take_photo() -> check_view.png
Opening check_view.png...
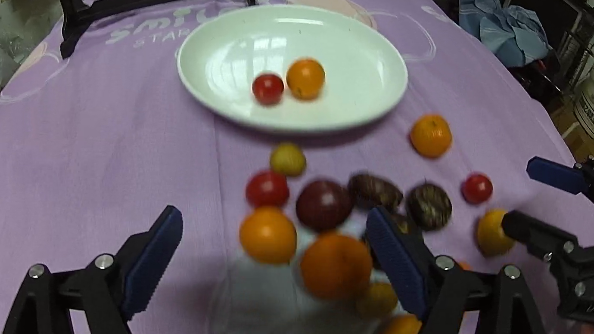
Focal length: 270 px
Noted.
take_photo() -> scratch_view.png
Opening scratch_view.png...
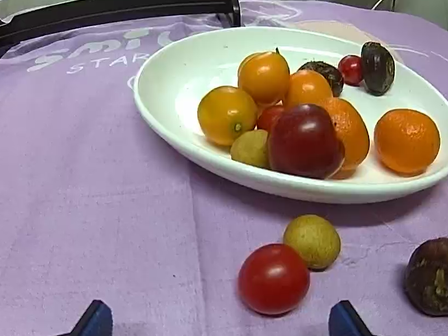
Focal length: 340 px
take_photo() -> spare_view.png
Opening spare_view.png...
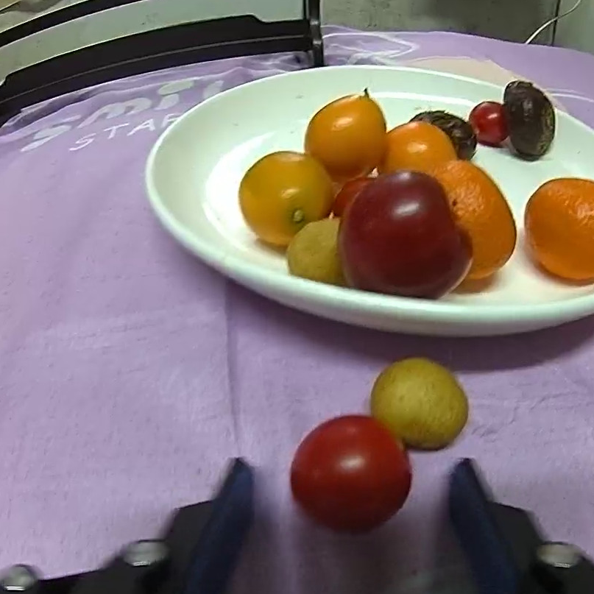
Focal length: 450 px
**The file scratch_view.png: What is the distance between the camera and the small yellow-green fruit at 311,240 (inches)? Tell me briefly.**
Roughly 5.8 in from the viewpoint.

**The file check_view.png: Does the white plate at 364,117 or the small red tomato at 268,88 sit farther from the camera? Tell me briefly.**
The small red tomato is more distant.

